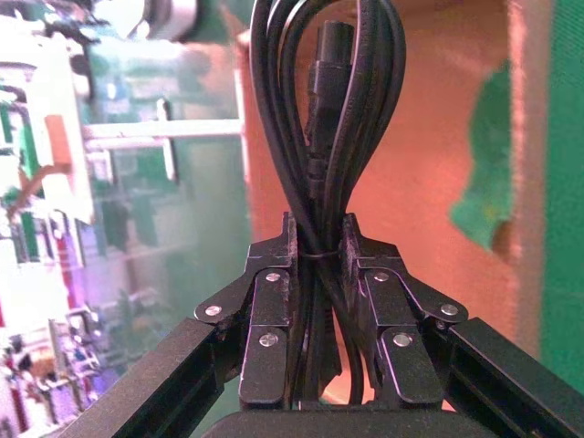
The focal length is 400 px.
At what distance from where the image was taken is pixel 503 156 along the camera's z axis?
192 millimetres

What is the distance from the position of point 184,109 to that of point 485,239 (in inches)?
12.42

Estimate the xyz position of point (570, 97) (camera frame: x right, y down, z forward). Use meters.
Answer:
(0.119, -0.052, 0.167)

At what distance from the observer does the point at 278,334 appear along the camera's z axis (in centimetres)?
9.6

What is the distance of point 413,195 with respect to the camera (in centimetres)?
23.2

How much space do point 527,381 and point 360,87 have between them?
0.315ft

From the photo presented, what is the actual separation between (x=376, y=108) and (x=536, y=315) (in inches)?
5.43

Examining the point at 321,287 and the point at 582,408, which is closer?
the point at 582,408

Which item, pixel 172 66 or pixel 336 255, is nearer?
pixel 336 255

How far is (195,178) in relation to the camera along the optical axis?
418 mm

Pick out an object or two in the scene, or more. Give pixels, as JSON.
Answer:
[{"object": "cord", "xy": [329, 119]}]

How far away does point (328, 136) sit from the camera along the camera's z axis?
5.70 inches

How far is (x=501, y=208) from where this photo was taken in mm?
197

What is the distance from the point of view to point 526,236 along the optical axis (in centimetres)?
17.8

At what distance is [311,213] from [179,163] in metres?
0.323

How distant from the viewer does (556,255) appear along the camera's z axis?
0.183m

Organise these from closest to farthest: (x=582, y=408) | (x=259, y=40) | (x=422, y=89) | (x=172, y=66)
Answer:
(x=582, y=408), (x=259, y=40), (x=422, y=89), (x=172, y=66)

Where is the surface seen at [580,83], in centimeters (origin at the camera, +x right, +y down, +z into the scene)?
(12.1, -5.7, 16.4)
